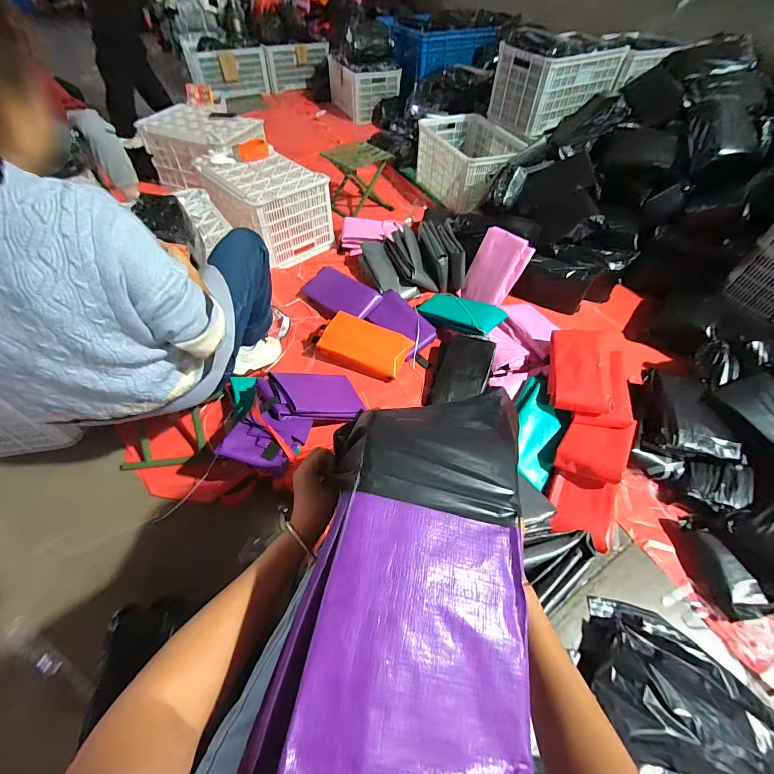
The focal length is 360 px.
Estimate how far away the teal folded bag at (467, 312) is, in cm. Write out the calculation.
Edges: (418, 306), (499, 325)
Physical size ≈ 32.1 cm
Size in the image = √((499 − 418)² + (325 − 306)²) = 83 px
Distance = focal length × physical size ÷ size in the image = 360 × 32.1 ÷ 83 = 139.2 cm
